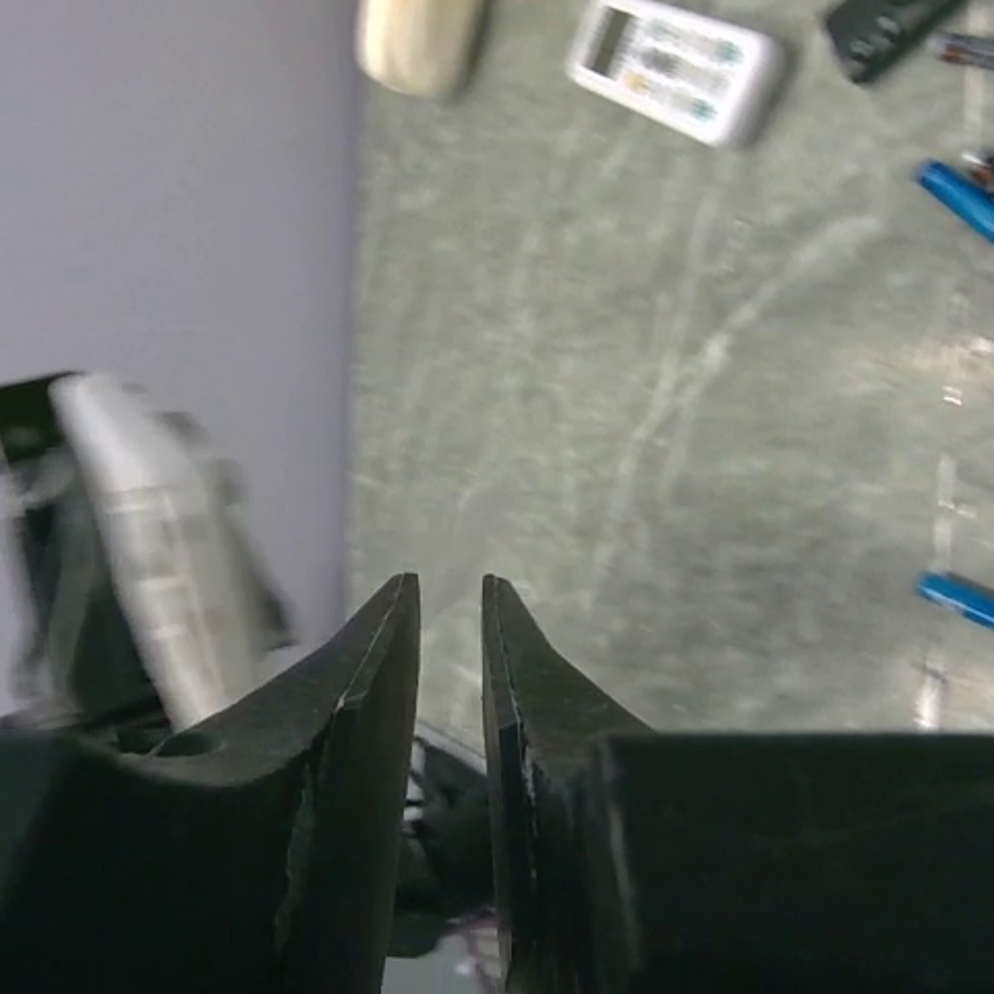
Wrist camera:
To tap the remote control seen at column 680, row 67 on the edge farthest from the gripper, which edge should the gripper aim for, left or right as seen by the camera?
right
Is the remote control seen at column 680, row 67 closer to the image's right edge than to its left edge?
yes
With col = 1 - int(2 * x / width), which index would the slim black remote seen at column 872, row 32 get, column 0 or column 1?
column 0
